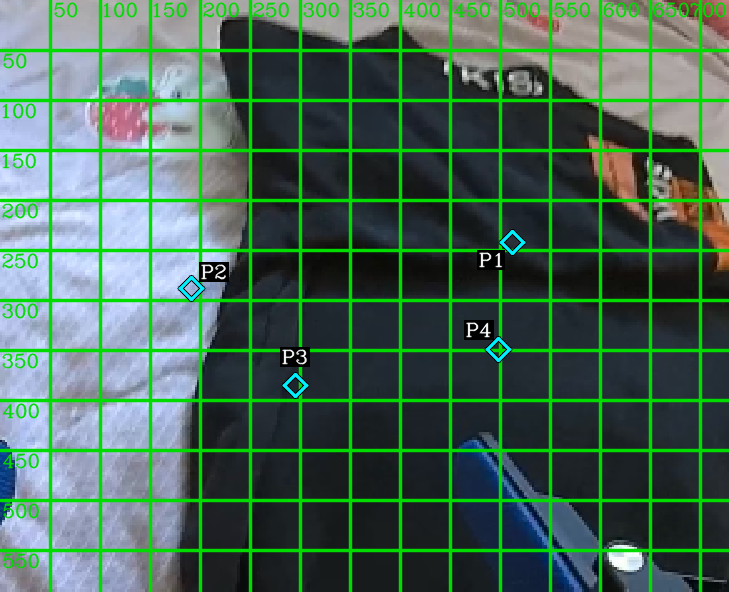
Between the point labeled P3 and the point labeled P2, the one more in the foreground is the point labeled P3.
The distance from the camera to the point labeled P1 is 26.7cm.
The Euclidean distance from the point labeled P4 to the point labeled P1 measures 6.1cm.
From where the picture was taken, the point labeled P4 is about 23.4cm away.
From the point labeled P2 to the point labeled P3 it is 6.7cm.
